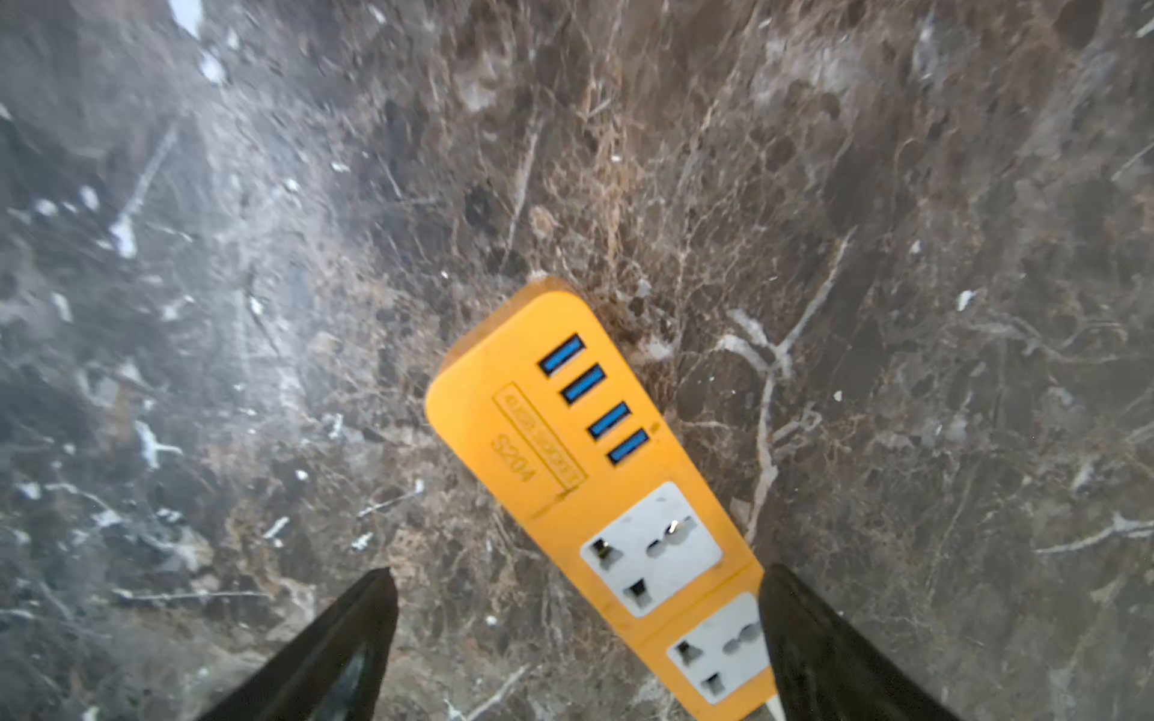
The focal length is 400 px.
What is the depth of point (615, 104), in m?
0.12
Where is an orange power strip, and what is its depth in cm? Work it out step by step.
Location: (562, 437)
Opposite edges: (560, 567), (688, 456)
Apparent span = sqrt((688 - 560)^2 + (567 - 456)^2) = 169 px
Physical span ≈ 4.8 cm
Distance = focal length * physical span / apparent span = 400 * 4.8 / 169 = 11.4 cm
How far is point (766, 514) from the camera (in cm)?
16.3
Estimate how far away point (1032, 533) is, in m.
0.19
